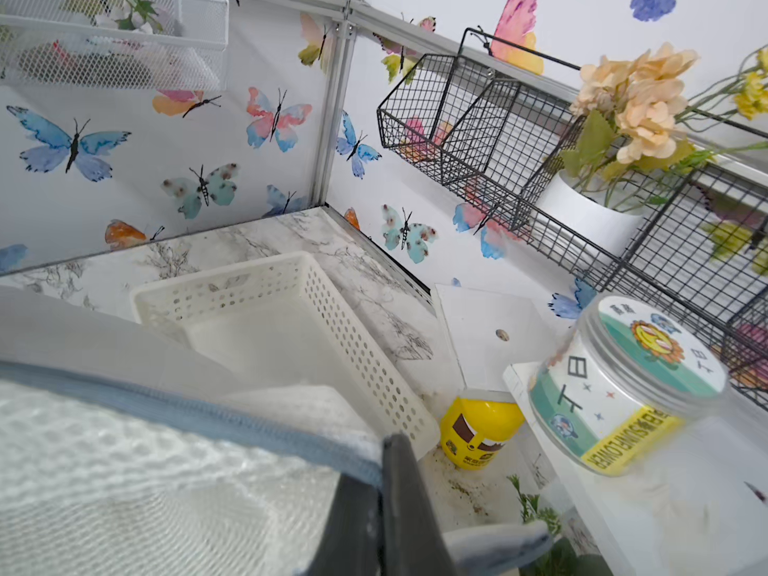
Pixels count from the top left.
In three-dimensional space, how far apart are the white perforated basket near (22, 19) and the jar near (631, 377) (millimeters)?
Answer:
~536 mm
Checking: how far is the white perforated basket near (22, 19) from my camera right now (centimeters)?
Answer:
~30.8 cm
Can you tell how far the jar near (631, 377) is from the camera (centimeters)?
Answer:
~20.5 cm
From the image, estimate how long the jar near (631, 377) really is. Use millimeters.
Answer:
~113 mm
